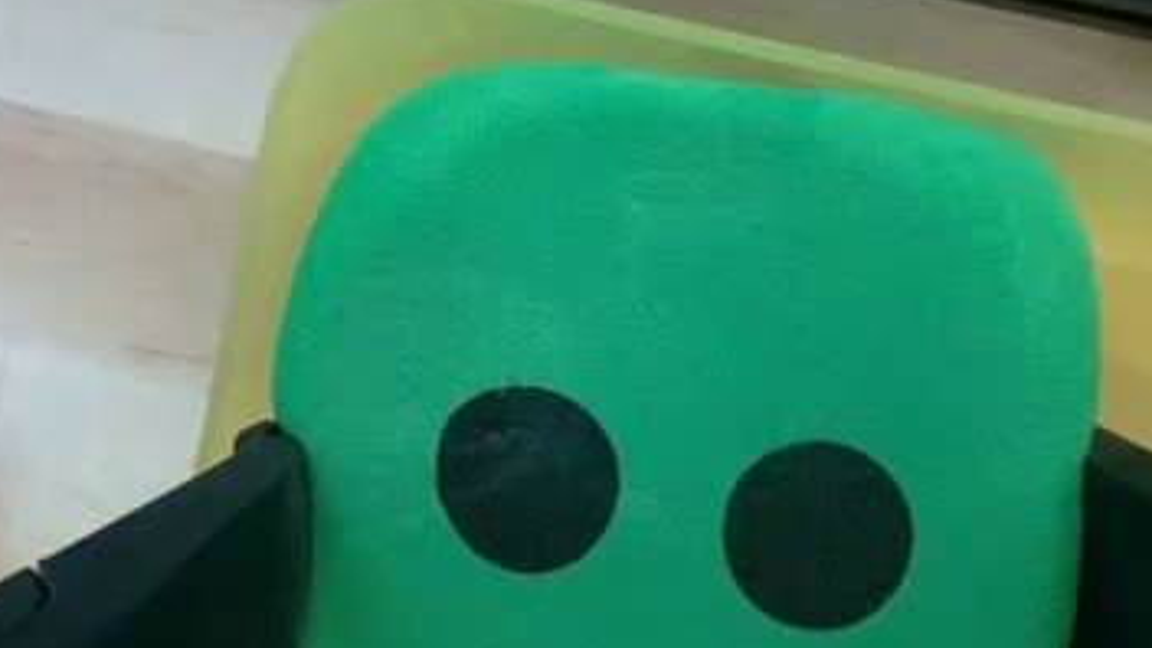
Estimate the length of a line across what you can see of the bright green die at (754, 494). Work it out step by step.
Real size ≈ 7.1 cm
Endpoints: (307, 447), (1075, 529)
Size in the image = √((1075 − 307)² + (529 − 447)²) = 772 px
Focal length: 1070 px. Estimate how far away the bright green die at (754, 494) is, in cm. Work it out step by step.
Depth = focal length × real size / size in the image = 1070 × 7.1 / 772 = 9.8 cm
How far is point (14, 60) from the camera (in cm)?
19.6
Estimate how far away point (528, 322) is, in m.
0.10
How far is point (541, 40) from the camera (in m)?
0.18
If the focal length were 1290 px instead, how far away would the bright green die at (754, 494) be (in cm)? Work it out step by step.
Depth = focal length × real size / size in the image = 1290 × 7.1 / 772 = 11.9 cm
